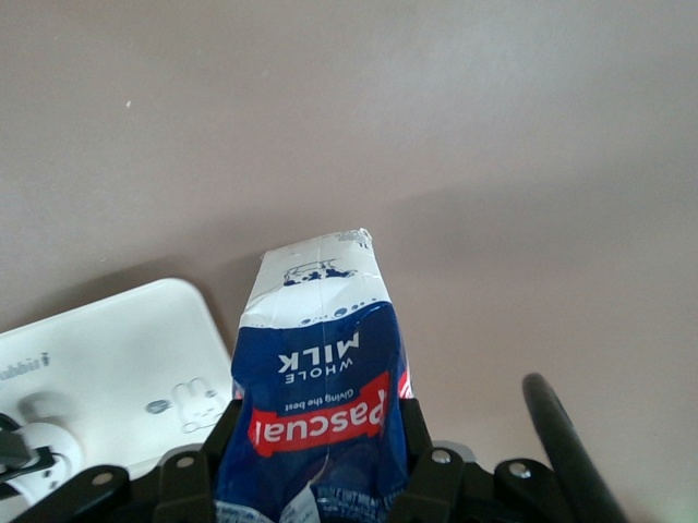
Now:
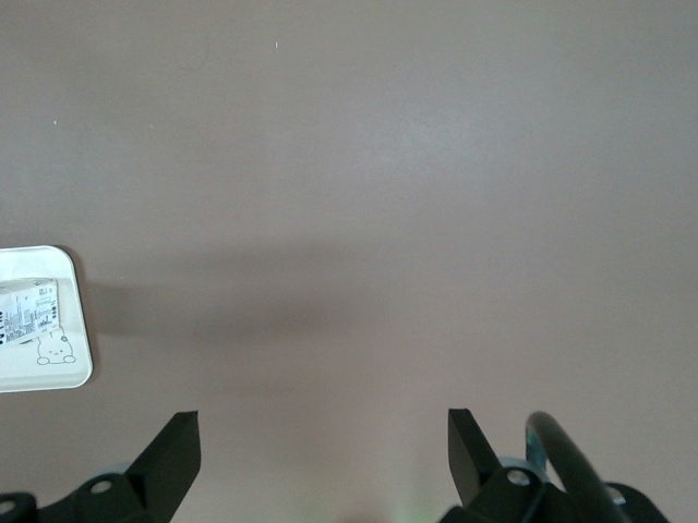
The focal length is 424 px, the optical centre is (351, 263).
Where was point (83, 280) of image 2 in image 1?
[217, 313]
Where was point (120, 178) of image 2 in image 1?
[237, 159]
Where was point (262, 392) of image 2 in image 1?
[480, 394]
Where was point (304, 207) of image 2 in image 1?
[502, 134]
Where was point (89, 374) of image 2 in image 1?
hidden
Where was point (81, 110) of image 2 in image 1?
[159, 75]
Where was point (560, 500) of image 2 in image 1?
on the gripper
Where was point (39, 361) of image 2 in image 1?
[186, 429]
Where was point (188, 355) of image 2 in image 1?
hidden
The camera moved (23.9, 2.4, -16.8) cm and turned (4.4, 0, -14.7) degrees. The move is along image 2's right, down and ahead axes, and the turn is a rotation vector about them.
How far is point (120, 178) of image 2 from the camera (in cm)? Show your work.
Same point in image 1: (237, 159)
Lens distortion: small
Corrected for the turn = (237, 159) rotated by (-4.4, 0, 14.7) degrees = (265, 168)
Shift in x = 265 - 120 = 145 px
Pixels from centre = 265 - 351 = -86 px
Depth = (focal length × move right - pixels from centre × move ahead) / shift = (424 × 23.9 - (-86) × (-16.8)) / 145 = (10133.6 - 1444.8) / 145 = 8688.8 / 145 = 59.9 cm
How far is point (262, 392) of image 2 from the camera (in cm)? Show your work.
Same point in image 1: (480, 394)
Lens distortion: small
Corrected for the turn = (480, 394) rotated by (-4.4, 0, 14.7) degrees = (441, 460)
Shift in x = 441 - 262 = 179 px
Pixels from centre = 441 - 351 = 90 px
Depth = (focal length × move right - pixels from centre × move ahead) / shift = (424 × 23.9 - 90 × (-16.8)) / 179 = (10133.6 - (-1512)) / 179 = 11645.6 / 179 = 65.1 cm
